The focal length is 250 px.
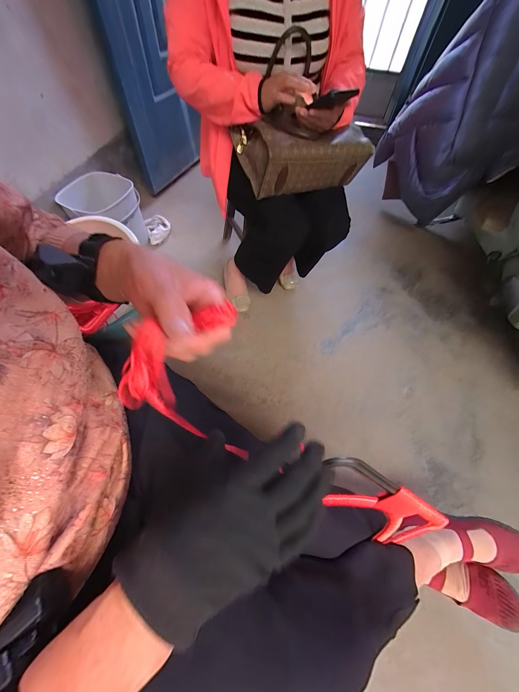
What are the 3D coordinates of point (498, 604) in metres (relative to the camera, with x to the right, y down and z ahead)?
(0.450, 0.488, 0.470)

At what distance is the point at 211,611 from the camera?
172mm

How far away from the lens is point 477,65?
71.3cm

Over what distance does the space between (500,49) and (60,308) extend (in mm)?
1352

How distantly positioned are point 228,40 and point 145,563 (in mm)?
1007

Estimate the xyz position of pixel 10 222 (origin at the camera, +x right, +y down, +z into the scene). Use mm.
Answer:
(-244, -121, 244)

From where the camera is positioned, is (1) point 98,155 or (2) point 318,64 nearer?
(2) point 318,64

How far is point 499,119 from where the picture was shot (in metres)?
0.86

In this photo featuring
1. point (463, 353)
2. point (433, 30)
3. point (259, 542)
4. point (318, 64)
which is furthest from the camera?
point (433, 30)

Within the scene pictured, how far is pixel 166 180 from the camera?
1.52 meters

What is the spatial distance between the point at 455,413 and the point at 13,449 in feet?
3.53

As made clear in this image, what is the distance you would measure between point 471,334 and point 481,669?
37.50 inches

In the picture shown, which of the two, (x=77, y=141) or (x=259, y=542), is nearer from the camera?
(x=259, y=542)

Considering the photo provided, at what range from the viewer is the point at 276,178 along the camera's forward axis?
0.63 m

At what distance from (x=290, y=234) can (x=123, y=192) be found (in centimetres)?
81.1

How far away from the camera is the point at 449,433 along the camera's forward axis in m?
0.80

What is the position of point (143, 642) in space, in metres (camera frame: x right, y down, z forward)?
(-0.072, 0.183, 0.154)

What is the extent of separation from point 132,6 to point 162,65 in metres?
0.18

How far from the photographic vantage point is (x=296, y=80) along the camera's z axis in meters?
0.56

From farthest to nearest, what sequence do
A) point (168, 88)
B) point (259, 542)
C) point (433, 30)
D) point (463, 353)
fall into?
1. point (433, 30)
2. point (168, 88)
3. point (463, 353)
4. point (259, 542)

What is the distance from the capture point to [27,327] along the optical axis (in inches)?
7.72

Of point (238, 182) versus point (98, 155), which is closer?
point (238, 182)

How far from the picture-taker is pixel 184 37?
0.59 meters
